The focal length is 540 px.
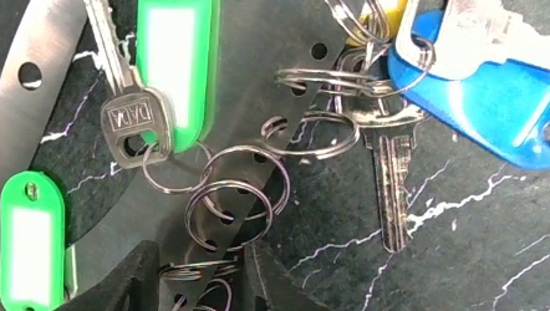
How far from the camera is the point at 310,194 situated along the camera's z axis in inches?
5.74

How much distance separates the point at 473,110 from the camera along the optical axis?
0.429ft

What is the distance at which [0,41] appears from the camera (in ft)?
0.500

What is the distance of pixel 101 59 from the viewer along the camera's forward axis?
0.145 metres

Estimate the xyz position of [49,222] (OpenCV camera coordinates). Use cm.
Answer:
(-6.8, 2.0, 15.5)

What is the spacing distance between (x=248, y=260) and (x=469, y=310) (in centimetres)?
6.2

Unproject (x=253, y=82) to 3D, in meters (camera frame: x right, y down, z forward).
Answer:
(-0.006, -0.019, 0.141)

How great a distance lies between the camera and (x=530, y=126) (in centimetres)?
13.0

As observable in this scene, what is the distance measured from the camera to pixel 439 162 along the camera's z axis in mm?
139

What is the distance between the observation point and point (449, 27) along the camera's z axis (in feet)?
0.419

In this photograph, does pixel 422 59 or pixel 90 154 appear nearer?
pixel 422 59

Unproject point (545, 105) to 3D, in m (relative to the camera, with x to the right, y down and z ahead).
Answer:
(0.061, -0.011, 0.129)

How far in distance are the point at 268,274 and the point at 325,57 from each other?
0.057 metres

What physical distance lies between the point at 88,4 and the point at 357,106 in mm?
76

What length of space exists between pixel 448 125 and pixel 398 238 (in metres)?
0.032

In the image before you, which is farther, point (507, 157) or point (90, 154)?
point (90, 154)

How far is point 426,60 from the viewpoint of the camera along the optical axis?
129 mm

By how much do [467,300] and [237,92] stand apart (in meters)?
0.081

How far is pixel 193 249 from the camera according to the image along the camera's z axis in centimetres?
15.1

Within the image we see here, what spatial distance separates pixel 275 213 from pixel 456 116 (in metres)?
0.052
